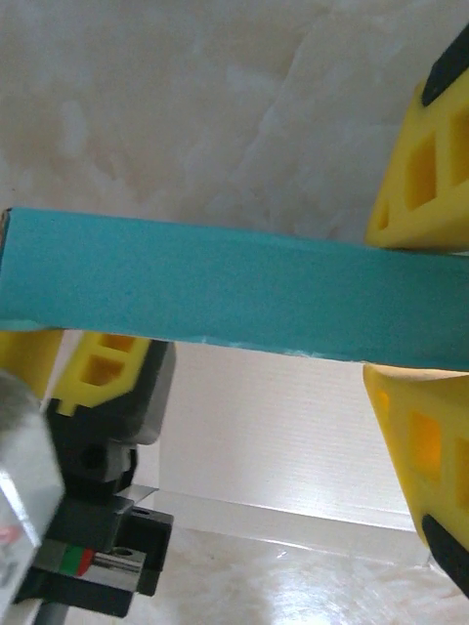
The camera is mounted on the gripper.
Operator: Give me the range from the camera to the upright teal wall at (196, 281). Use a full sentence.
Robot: The range from the camera to the upright teal wall at (196, 281) is 83 mm.
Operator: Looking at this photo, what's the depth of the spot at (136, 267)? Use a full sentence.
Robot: The spot at (136, 267) appears at a camera distance of 84 mm.
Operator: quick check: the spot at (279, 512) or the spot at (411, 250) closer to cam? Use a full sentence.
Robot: The nearer to the camera, of the spot at (279, 512) and the spot at (411, 250), is the spot at (411, 250).
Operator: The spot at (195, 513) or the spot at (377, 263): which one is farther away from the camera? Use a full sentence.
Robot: Checking the spot at (195, 513) against the spot at (377, 263), the farther from the camera turns out to be the spot at (195, 513).
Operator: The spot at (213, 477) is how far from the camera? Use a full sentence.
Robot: The image puts the spot at (213, 477) at a depth of 268 mm.
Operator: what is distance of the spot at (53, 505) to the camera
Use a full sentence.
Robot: In this image, the depth of the spot at (53, 505) is roughly 89 mm.
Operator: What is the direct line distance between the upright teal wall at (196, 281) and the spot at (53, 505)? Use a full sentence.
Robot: A string stretched from the upright teal wall at (196, 281) to the spot at (53, 505) would measure 62 mm.
